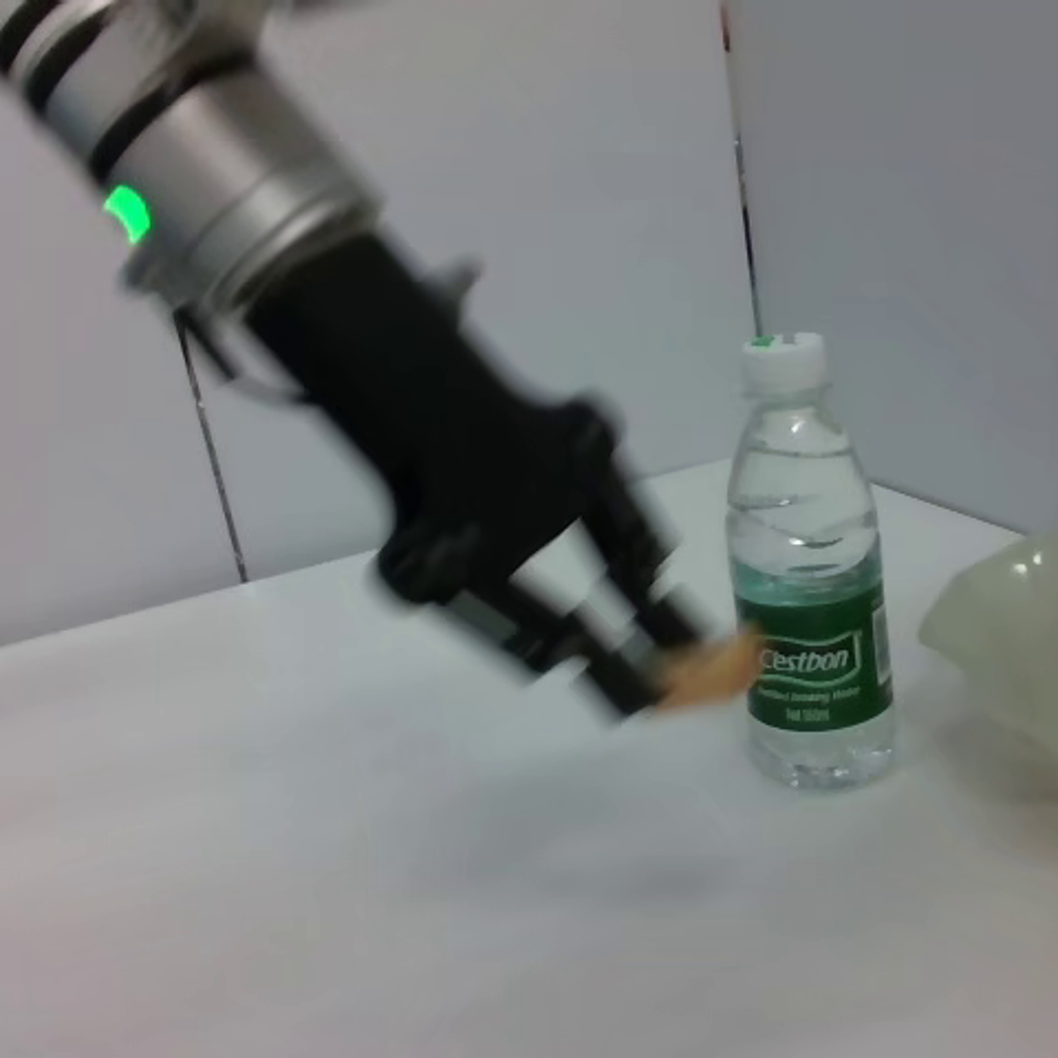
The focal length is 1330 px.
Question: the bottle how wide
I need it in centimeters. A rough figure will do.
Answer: 6 centimetres

